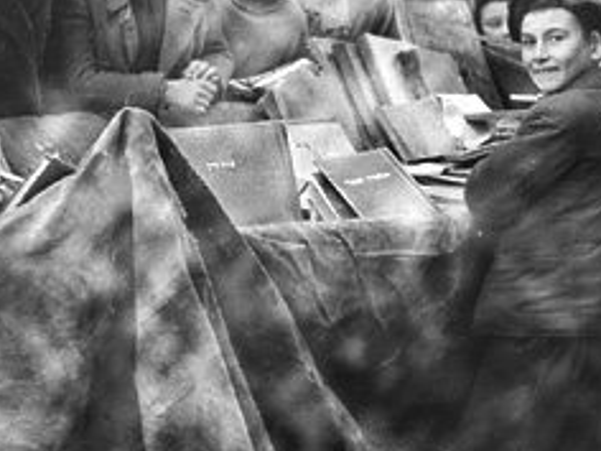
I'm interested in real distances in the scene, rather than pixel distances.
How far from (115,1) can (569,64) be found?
144cm

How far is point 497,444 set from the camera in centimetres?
471

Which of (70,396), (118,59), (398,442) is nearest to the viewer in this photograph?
(70,396)

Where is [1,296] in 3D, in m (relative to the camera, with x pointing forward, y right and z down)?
(3.59, -0.62, 0.15)

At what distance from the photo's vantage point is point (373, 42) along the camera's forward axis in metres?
5.65

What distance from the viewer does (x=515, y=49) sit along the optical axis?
645 cm

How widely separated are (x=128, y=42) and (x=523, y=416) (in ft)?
5.53

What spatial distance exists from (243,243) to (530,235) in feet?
3.65

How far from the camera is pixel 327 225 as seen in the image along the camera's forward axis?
4228 mm

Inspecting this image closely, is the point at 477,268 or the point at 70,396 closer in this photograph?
the point at 70,396

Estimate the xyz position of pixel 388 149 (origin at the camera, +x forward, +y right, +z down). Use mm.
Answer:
(5315, 265, -231)

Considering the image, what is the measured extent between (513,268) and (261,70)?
4.58 feet

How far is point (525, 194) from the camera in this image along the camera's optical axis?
15.2 feet

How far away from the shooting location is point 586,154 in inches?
184

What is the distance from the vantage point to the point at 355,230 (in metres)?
4.28

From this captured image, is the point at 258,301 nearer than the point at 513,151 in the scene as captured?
Yes

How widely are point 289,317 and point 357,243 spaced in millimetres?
463

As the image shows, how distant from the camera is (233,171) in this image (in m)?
4.40

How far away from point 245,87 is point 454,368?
118cm

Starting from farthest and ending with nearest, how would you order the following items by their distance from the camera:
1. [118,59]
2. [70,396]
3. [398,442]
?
[118,59], [398,442], [70,396]

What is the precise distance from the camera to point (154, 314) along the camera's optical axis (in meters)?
3.52

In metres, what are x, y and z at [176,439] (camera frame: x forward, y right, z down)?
(3.50, -0.25, 0.43)

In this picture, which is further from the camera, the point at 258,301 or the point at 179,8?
the point at 179,8
